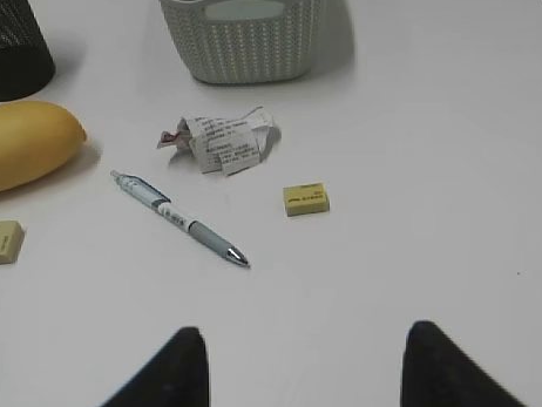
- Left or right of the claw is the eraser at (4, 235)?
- Hmm, left.
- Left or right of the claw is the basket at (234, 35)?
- Hmm, left.
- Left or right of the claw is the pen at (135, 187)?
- Hmm, left.
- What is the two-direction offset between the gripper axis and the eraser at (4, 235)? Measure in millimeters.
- Move the gripper 215 mm to the left and 93 mm down.
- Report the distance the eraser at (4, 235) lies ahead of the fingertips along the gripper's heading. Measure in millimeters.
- About 295 mm.
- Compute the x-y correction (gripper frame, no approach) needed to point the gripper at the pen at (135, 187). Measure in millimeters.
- In the tool frame, pointing the fingers straight at the pen at (135, 187) calls for a shift of 129 mm to the left and 71 mm down.
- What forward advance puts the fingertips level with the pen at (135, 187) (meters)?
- Estimated 0.337 m.
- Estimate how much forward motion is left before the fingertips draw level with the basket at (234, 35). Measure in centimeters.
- 42.0 cm from the fingertips.
